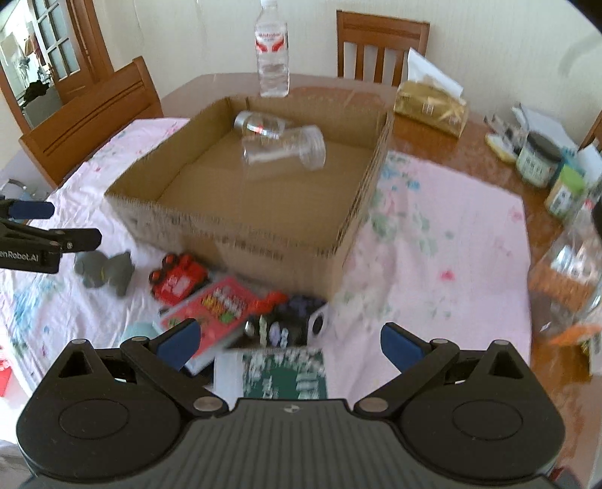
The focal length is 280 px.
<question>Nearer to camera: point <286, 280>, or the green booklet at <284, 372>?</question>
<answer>The green booklet at <284, 372>.</answer>
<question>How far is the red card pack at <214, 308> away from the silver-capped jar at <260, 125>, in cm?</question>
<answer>24.5 centimetres.</answer>
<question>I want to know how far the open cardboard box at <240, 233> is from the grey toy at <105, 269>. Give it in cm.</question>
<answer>16.4 centimetres.</answer>
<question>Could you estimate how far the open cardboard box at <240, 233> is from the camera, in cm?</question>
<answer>19.4 centimetres.</answer>
